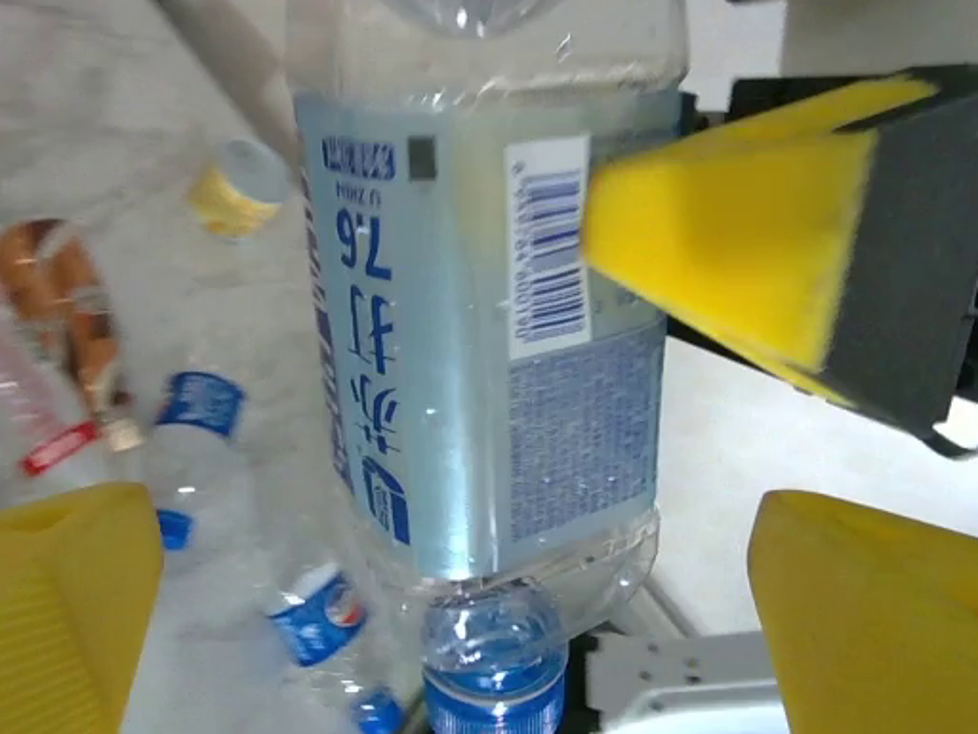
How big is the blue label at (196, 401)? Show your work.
Real span ≈ 5.0 cm
Opposite edges: (168, 395), (241, 411)
Span in the image = √((241 - 168)² + (411 - 395)²) = 75 px
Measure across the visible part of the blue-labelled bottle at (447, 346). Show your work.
Real span ≈ 5.9 cm
Opposite edges: (321, 346), (662, 346)
Span in the image = 662 - 321 = 341 px
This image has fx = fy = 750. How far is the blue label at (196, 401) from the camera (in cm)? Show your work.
Distance = focal length × real span / span in the image = 750 × 5.0 / 75 = 50.0 cm
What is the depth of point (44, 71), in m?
0.65
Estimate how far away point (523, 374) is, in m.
0.12
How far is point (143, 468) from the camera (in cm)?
51.8
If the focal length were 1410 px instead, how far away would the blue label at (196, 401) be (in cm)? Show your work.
Distance = focal length × real span / span in the image = 1410 × 5.0 / 75 = 94.0 cm
